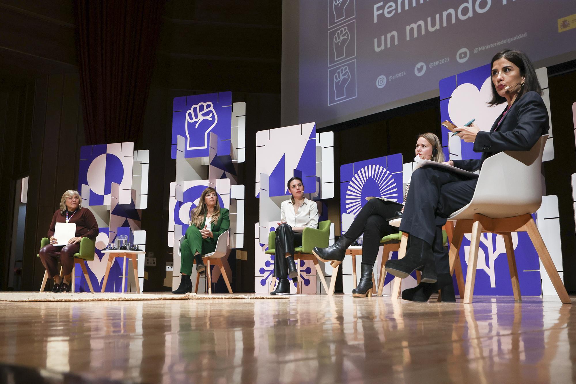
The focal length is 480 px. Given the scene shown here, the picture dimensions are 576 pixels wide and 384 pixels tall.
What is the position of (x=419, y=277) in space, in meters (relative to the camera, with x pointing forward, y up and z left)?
(3.48, -0.63, -0.96)

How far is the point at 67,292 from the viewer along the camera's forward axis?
181 inches

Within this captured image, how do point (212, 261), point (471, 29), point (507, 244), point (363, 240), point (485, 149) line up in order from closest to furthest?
1. point (485, 149)
2. point (507, 244)
3. point (363, 240)
4. point (471, 29)
5. point (212, 261)

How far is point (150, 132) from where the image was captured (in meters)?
6.57

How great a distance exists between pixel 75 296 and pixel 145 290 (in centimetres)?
372

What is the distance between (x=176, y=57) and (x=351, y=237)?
5.17m

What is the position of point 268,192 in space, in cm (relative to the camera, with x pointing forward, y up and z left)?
(475, 0, 20)

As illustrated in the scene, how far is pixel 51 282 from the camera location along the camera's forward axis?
20.1 feet

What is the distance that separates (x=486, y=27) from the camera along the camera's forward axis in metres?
3.78

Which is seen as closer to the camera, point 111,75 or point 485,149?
point 485,149

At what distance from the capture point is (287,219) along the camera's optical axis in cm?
430

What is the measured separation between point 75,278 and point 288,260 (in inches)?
117

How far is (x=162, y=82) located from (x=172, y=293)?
145 inches

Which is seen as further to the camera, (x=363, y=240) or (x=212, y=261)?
(x=212, y=261)

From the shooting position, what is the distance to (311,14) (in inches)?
208

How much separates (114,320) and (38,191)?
6441 mm

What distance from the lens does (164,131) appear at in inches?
262

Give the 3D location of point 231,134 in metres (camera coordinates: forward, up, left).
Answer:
(5.20, 0.62, 0.62)

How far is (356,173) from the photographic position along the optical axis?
4305mm

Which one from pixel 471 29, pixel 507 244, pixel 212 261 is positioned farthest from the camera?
pixel 212 261

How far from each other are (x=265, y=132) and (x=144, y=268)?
2540 millimetres

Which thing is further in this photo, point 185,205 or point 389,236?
point 185,205

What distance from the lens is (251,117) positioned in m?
6.60
